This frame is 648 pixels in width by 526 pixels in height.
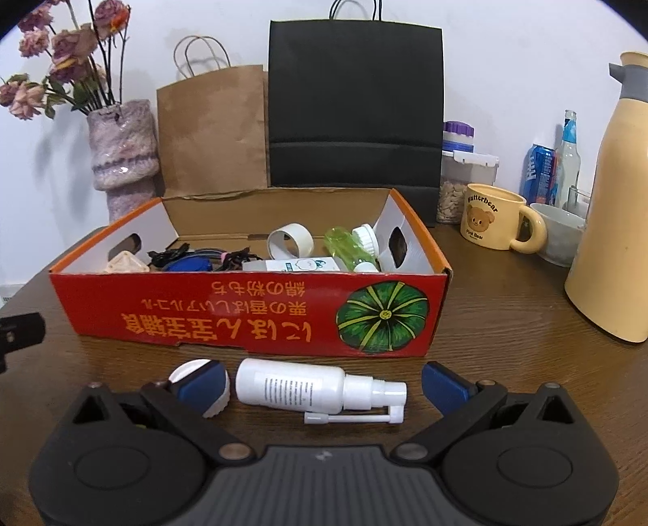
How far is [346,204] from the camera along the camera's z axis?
37.5 centimetres

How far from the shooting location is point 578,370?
182 mm

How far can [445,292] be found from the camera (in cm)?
17.9

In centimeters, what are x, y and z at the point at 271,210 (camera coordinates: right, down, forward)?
(-7.2, -10.8, 38.4)

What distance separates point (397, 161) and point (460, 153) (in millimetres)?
103

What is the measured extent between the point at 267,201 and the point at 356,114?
178 mm

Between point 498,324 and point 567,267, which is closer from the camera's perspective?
point 498,324

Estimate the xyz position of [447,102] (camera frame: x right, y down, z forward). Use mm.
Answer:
(225, -353, 443)

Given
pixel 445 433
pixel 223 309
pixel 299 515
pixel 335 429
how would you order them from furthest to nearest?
1. pixel 223 309
2. pixel 335 429
3. pixel 445 433
4. pixel 299 515

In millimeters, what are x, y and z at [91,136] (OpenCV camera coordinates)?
(-399, -266, 341)

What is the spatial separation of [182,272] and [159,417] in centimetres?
12.4

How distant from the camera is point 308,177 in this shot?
1.364 feet

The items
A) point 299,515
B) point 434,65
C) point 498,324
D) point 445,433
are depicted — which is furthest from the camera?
point 434,65

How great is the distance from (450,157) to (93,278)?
470 mm

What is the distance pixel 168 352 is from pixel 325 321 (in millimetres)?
129

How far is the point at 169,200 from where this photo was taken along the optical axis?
14.80 inches

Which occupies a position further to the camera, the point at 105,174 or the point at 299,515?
the point at 105,174

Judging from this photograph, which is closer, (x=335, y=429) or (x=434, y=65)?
(x=335, y=429)

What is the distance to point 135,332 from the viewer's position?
21.1 centimetres

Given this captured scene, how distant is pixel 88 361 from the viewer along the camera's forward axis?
0.195m

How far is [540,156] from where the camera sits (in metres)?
0.441

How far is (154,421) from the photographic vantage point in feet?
0.241

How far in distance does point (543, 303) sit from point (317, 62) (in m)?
0.422
